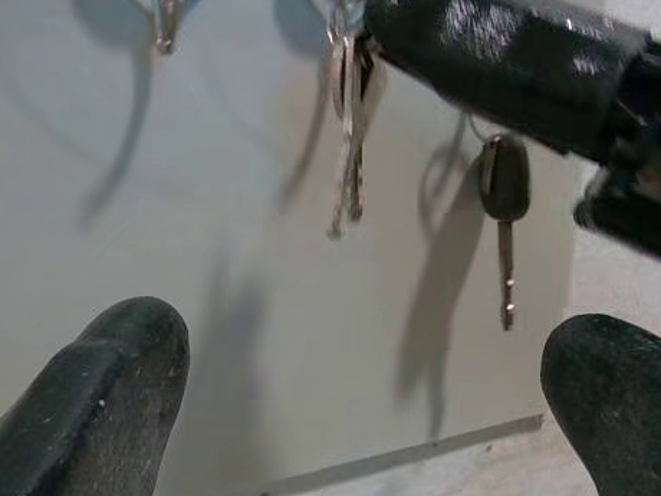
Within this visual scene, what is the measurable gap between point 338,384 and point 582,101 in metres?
0.155

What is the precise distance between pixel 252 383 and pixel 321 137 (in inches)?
3.85

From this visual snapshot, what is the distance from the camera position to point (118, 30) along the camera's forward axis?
0.183m

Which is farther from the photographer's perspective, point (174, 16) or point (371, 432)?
point (371, 432)

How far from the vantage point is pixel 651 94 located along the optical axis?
0.409 ft

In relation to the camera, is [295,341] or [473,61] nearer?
[473,61]

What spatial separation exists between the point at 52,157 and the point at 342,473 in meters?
0.176

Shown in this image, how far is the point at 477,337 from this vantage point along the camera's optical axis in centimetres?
26.9

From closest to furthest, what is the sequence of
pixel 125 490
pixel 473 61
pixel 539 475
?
pixel 125 490, pixel 473 61, pixel 539 475

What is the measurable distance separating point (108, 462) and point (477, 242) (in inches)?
8.34

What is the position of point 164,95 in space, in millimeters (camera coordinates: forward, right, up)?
(192, -54, 49)

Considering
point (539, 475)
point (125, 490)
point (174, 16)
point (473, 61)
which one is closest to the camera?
point (125, 490)

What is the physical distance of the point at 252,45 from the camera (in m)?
0.200

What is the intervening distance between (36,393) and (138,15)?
0.489 ft

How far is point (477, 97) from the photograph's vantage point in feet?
0.451

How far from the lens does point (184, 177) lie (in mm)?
200

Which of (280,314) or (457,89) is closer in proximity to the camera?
(457,89)

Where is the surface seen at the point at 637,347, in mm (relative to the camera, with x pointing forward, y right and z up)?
(79, 42, -14)

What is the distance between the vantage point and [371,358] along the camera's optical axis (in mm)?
248

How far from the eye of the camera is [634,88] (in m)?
0.125

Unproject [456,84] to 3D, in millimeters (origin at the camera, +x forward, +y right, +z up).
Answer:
(138, 29, 38)

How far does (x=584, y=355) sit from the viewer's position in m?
0.088

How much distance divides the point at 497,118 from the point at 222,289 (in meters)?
0.117
